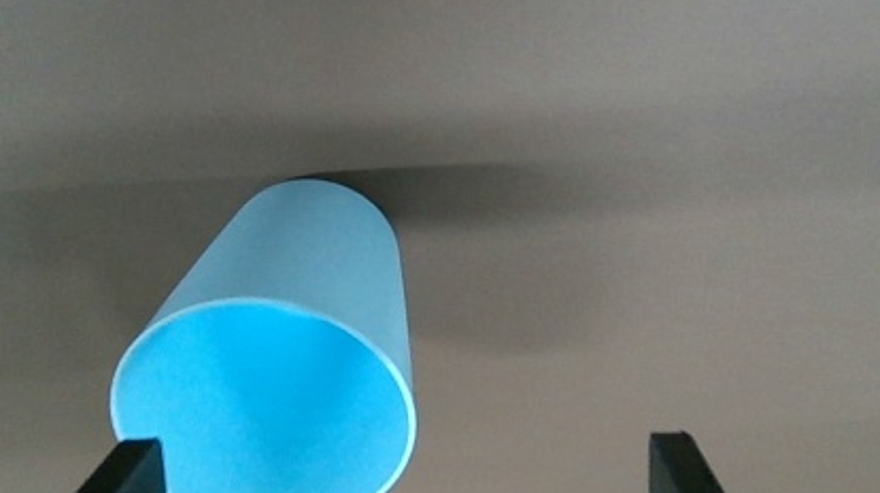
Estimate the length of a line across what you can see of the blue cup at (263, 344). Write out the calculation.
Physical size: about 7.4 cm
Opposite edges: (183, 281), (408, 460)
Apparent size = sqrt((408 - 183)^2 + (460 - 281)^2) = 288 px
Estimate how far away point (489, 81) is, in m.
0.257
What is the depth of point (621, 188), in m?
0.272
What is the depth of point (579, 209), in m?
0.275
